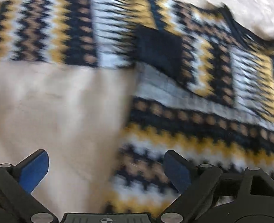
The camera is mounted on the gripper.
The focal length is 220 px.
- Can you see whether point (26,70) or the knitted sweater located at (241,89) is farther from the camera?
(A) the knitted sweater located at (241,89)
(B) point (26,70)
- A
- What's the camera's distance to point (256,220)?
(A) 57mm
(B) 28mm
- A
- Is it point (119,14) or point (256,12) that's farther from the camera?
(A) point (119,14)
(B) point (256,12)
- B
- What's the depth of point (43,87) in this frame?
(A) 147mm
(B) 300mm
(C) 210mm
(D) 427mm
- C
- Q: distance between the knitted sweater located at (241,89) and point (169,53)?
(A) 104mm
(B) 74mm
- A
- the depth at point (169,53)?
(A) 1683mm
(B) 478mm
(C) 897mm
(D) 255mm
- D
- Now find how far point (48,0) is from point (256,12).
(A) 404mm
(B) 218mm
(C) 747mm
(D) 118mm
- A
